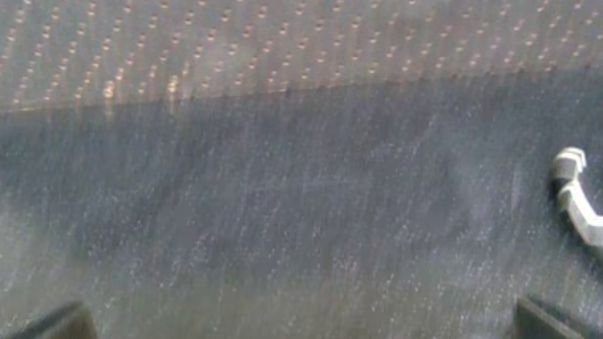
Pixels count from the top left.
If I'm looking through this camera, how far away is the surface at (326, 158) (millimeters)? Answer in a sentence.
From the viewpoint of this photo, the surface at (326, 158) is 302 millimeters away.
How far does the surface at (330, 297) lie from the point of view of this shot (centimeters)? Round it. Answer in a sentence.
The camera is separated from the surface at (330, 297) by 24 centimeters.
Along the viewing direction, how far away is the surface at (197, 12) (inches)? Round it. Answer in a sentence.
In this image, the depth of the surface at (197, 12) is roughly 12 inches.
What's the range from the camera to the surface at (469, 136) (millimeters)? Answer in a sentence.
Measured from the camera, the surface at (469, 136) is 304 millimeters away.
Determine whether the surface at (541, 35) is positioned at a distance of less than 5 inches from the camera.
nope
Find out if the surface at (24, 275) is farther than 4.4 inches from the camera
yep
